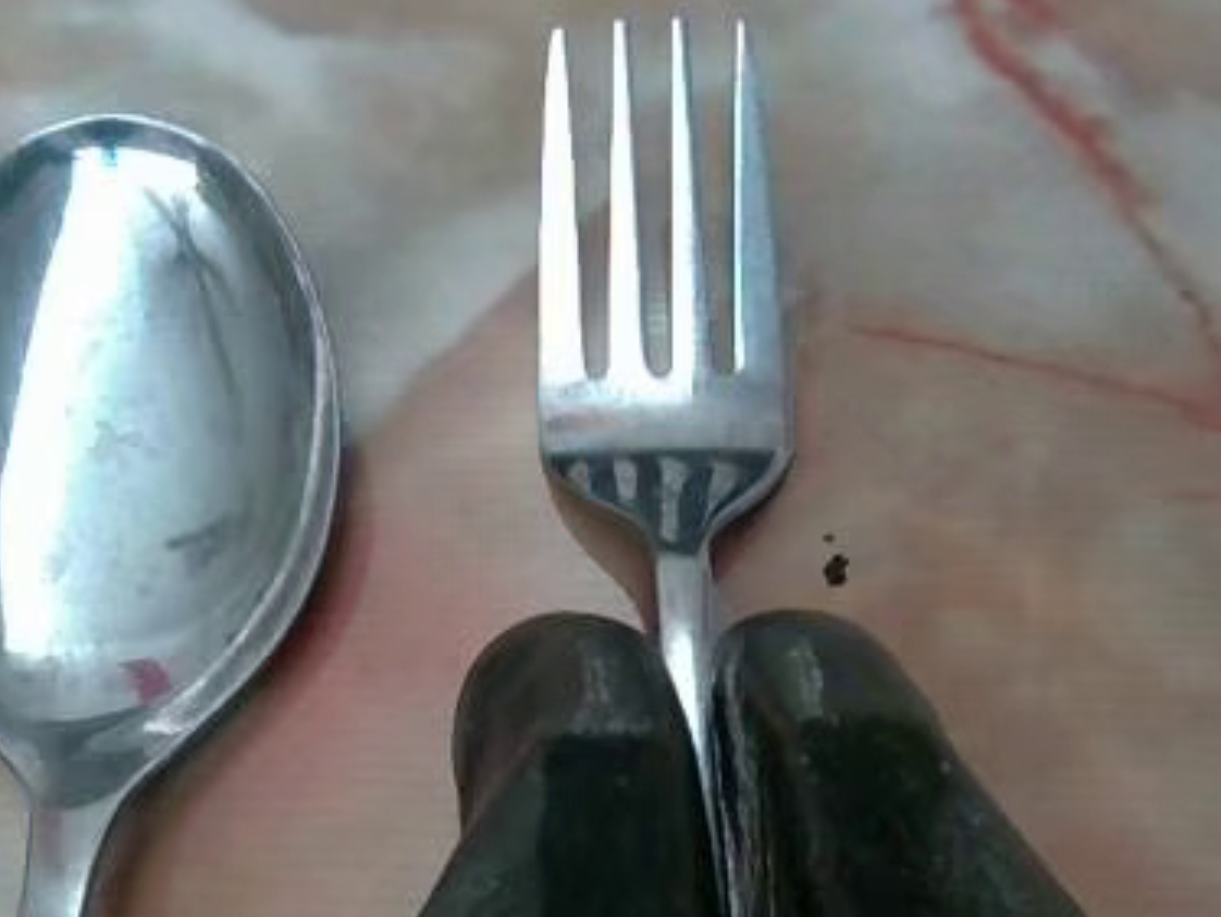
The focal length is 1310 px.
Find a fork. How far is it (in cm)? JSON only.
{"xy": [683, 445], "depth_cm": 11.4}
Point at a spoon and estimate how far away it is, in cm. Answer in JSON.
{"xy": [112, 409], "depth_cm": 11.5}
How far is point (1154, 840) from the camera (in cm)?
9.9
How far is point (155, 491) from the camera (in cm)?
10.7
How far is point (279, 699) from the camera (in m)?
0.11
